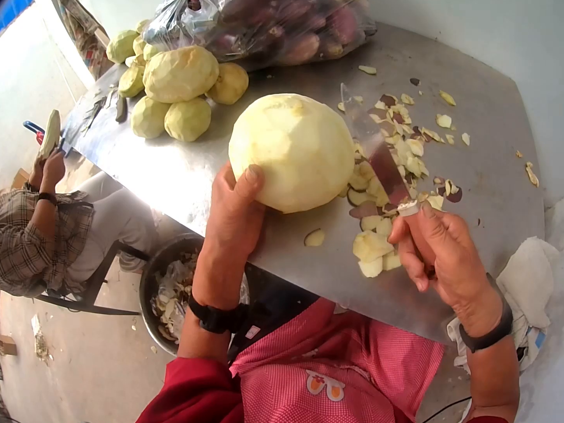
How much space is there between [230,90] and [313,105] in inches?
10.32

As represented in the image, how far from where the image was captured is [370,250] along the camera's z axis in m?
0.267

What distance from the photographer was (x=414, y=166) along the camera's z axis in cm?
30.1

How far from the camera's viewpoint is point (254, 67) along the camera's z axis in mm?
444

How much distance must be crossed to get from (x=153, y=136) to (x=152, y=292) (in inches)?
35.42

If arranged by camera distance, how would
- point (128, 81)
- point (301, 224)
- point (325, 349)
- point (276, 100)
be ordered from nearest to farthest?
point (276, 100), point (301, 224), point (325, 349), point (128, 81)

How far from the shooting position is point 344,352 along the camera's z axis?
403 mm

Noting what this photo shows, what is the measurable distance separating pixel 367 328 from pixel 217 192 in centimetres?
40.7

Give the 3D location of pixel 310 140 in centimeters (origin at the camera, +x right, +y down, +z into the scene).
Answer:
(2.4, -6.0, 19.6)

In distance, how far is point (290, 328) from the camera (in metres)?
0.378

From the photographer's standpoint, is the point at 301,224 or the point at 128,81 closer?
the point at 301,224

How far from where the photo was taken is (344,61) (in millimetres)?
466

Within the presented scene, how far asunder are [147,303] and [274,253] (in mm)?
1008

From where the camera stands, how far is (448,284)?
16.1cm

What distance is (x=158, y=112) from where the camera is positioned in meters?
0.379

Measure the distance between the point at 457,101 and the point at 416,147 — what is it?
0.219 metres

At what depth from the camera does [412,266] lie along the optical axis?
195 millimetres

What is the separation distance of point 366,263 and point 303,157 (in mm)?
149

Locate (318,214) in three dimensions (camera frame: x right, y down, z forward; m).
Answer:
(0.047, 0.004, 0.308)

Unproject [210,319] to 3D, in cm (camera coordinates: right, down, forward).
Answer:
(-9.1, 13.3, 26.8)

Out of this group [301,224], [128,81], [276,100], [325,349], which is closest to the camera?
[276,100]

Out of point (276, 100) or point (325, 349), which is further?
point (325, 349)
